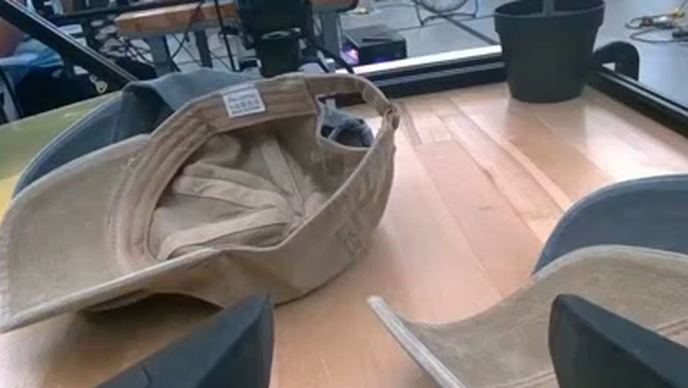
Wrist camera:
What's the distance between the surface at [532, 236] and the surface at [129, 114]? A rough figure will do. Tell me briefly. Straight line: 32 centimeters.
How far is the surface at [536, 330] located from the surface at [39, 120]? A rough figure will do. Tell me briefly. About 59 centimeters, straight-line.
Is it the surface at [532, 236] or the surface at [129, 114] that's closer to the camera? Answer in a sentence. The surface at [532, 236] sits closer.
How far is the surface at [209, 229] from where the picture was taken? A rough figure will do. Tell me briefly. Depth: 39 centimeters.
